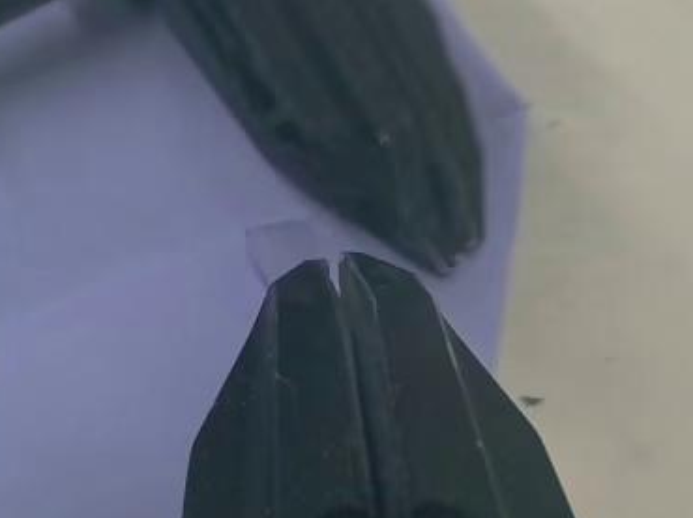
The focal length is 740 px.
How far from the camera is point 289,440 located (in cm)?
6.3

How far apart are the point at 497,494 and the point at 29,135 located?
0.097 meters

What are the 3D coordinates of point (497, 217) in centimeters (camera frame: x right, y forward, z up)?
(2.7, 13.6, 0.8)

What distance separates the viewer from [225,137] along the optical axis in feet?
0.414

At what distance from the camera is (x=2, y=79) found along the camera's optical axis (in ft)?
0.406

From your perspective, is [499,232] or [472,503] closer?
[472,503]

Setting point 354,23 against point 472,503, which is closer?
point 472,503

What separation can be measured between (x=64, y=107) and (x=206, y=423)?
0.077 metres

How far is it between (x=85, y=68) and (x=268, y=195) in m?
0.042

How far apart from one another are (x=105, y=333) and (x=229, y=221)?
27 millimetres

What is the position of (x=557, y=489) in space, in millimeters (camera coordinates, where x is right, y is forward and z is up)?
(18, 66, -20)

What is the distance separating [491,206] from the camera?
0.136 m

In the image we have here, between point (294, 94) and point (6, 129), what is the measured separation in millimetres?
51

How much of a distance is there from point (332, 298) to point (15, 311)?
0.177 ft

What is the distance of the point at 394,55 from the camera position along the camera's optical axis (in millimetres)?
117

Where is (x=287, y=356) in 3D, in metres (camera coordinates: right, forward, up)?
(-0.006, 0.072, -0.009)

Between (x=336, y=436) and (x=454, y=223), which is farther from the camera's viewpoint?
(x=454, y=223)

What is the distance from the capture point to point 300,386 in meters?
0.068

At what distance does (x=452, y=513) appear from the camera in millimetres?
60

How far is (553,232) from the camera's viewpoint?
0.139 m

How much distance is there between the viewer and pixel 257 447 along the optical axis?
0.211 ft
